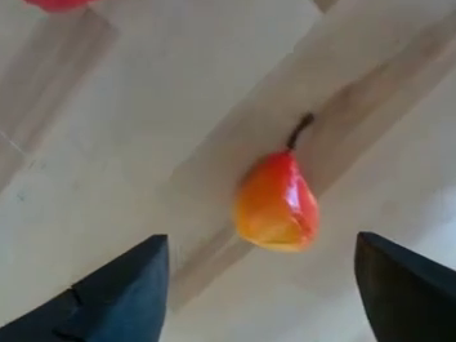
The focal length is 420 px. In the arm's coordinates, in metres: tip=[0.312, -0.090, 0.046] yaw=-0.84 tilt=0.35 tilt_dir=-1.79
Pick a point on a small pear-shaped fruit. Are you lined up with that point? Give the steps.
Small pear-shaped fruit: at (276, 203)
Going straight down, the gripper lands at: (227, 143)
Offset right in the image ~ 0.013 m
Offset up in the image ~ -0.014 m
Image right, in the arm's axes = (cos(yaw), sin(yaw)) = (cos(-0.84), sin(-0.84)) = (0.667, -0.745)
Image up, in the arm's axes = (-sin(yaw), cos(yaw)) = (0.745, 0.667)
Move = offset right * image right + offset up * image up = 0.013 * (0.667, -0.745) + (-0.014) * (0.745, 0.667) = (-0.002, -0.019) m
Goal = tip + move = (0.312, -0.090) + (-0.002, -0.019) = (0.310, -0.109) m
Length of the move = sqrt((-0.002)**2 + (-0.019)**2) = 0.019 m
Lined up (within 0.02 m)? 0.019 < 0.02, so yes
